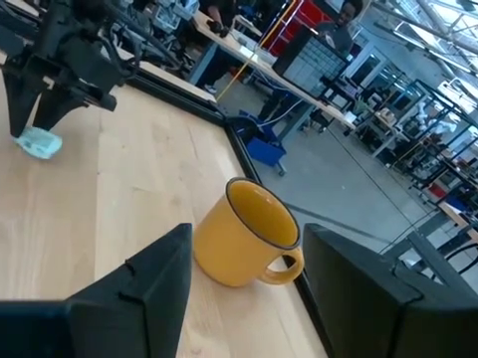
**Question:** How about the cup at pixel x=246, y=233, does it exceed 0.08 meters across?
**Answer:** yes

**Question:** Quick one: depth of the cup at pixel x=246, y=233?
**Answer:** 350 millimeters

